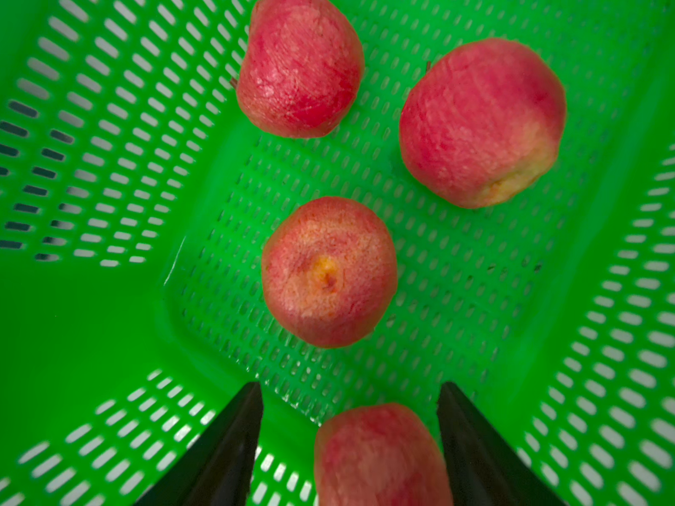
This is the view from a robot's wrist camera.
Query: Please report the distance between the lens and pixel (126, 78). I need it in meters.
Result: About 0.116 meters.
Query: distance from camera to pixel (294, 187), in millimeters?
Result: About 159 millimeters.
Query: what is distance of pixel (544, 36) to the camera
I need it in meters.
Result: About 0.141 meters.
